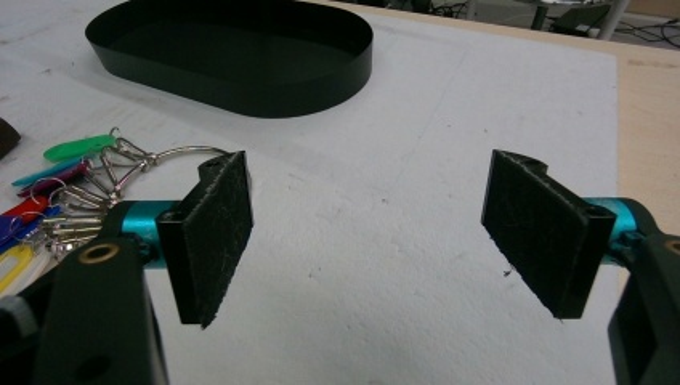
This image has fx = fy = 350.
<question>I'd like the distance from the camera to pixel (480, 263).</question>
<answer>18 cm</answer>
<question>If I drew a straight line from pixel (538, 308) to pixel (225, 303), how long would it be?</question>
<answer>15 cm</answer>
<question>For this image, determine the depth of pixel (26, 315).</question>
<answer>6 cm</answer>
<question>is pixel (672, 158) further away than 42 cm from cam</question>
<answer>no</answer>
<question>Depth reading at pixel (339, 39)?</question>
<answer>35 cm</answer>
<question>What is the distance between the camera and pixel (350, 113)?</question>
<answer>27 cm</answer>
